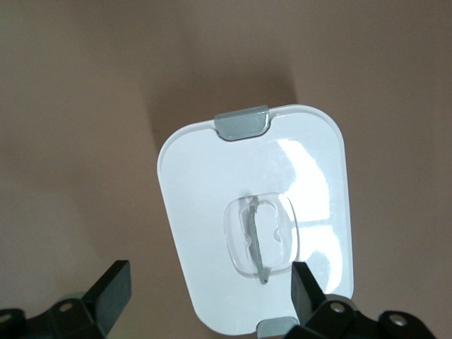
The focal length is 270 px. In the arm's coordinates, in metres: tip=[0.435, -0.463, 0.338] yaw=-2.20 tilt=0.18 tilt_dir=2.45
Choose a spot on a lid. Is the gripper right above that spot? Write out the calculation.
Lid: pixel (256, 195)
Where the gripper would land: (221, 182)
Error right in the picture ≈ 0.045 m
Error up in the picture ≈ -0.019 m
Picture right, in the arm's axes = (cos(yaw), sin(yaw)) = (cos(-2.20), sin(-2.20)) = (-0.589, -0.808)
Picture up, in the arm's axes = (-sin(yaw), cos(yaw)) = (0.808, -0.589)
Move = error right · picture right + error up · picture up = 0.045 · (-0.589, -0.808) + (-0.019) · (0.808, -0.589) = (-0.042, -0.025) m
Target = tip + move = (0.435, -0.463) + (-0.042, -0.025) = (0.393, -0.488) m
Length of the move = √((-0.042)² + (-0.025)²) = 0.049 m
Lined up (within 0.02 m)? 0.049 ≥ 0.02, so no
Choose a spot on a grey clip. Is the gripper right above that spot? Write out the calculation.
Grey clip: pixel (248, 123)
Where the gripper would land: (221, 182)
Error right in the picture ≈ 0.035 m
Error up in the picture ≈ 0.074 m
Picture right, in the arm's axes = (cos(yaw), sin(yaw)) = (cos(-2.20), sin(-2.20)) = (-0.589, -0.808)
Picture up, in the arm's axes = (-sin(yaw), cos(yaw)) = (0.808, -0.589)
Move = error right · picture right + error up · picture up = 0.035 · (-0.589, -0.808) + 0.074 · (0.808, -0.589) = (0.039, -0.072) m
Target = tip + move = (0.435, -0.463) + (0.039, -0.072) = (0.474, -0.535) m
Length of the move = √(0.039² + (-0.072)²) = 0.082 m
Lined up (within 0.02 m)? 0.082 ≥ 0.02, so no
